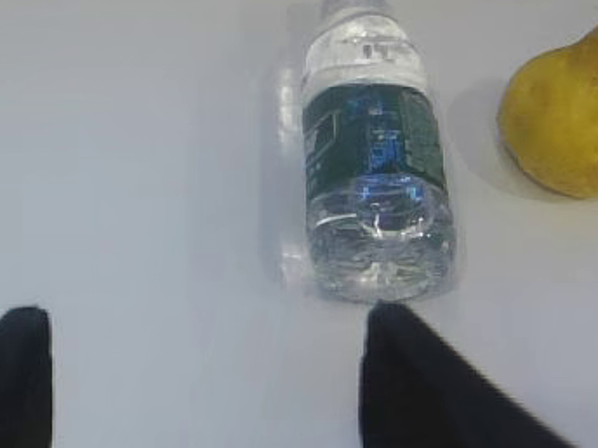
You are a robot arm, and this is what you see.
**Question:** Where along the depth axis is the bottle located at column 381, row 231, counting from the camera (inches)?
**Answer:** Maybe 13 inches.

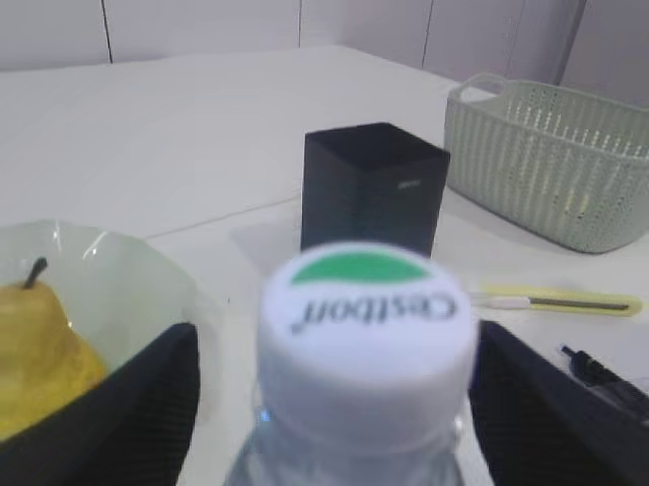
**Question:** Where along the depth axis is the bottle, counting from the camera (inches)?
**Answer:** Maybe 3 inches.

